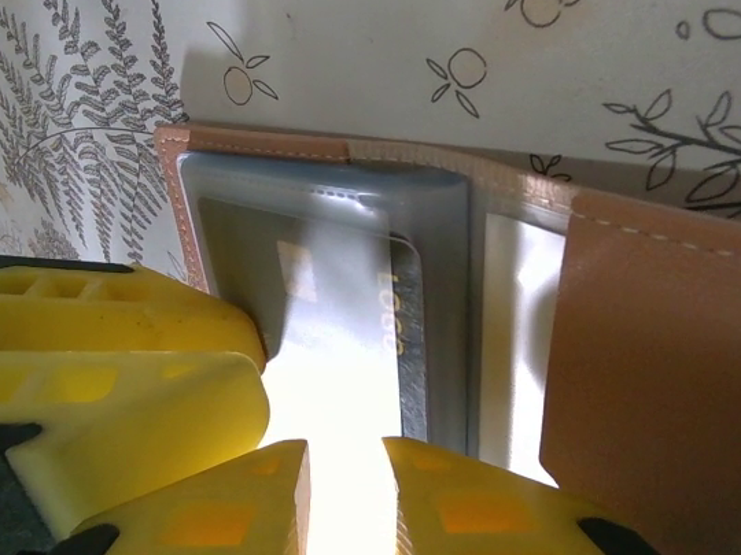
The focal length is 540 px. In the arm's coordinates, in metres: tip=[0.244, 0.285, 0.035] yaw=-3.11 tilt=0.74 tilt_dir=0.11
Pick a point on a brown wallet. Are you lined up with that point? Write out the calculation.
Brown wallet: at (659, 420)
Where the gripper would land if it went straight down: (385, 425)
Offset right in the image ~ 0.040 m
Offset up in the image ~ 0.026 m
Image right, in the arm's axes = (cos(yaw), sin(yaw)) = (cos(-3.11), sin(-3.11)) = (-1.000, -0.032)
Image up, in the arm's axes = (-sin(yaw), cos(yaw)) = (0.032, -1.000)
Move = offset right * image right + offset up * image up = 0.040 * (-1.000, -0.032) + 0.026 * (0.032, -1.000) = (-0.039, -0.027) m
Target = tip + move = (0.244, 0.285) + (-0.039, -0.027) = (0.205, 0.258) m
Distance to move = sqrt((-0.039)**2 + (-0.027)**2) = 0.047 m
Lined up (within 0.02 m)? 0.047 >= 0.02, so no
